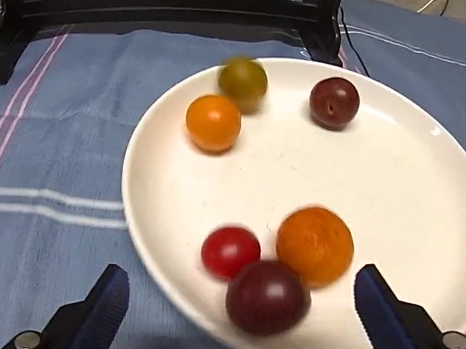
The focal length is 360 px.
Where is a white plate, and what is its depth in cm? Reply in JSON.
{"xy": [413, 201], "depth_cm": 24.5}
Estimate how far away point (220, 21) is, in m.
0.348
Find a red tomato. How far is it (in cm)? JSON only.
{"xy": [228, 248], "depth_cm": 17.1}
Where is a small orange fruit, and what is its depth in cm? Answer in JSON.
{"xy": [314, 241], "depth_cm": 17.1}
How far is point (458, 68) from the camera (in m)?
0.439
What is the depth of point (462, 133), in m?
0.331
